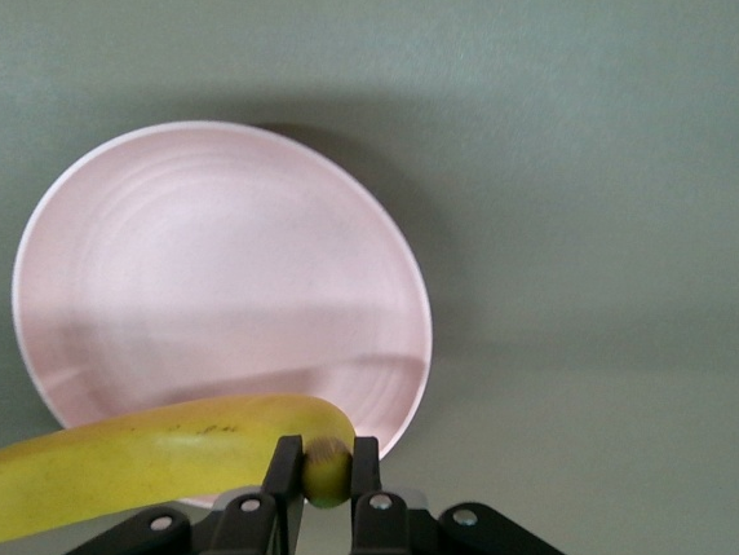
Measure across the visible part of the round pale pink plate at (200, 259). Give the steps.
Actual size ≈ 18.7 cm
Opposite edges: (16, 263), (426, 300)
Size in pixels = √((426 − 16)² + (300 − 263)²) = 412 px
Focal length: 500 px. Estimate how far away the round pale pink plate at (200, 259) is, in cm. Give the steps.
Depth = focal length × actual size / size in pixels = 500 × 18.7 / 412 = 22.7 cm
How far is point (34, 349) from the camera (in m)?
0.241
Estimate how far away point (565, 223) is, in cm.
22.7
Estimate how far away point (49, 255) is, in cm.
22.9
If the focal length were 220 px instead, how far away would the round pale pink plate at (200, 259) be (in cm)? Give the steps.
Depth = focal length × actual size / size in pixels = 220 × 18.7 / 412 = 10.0 cm
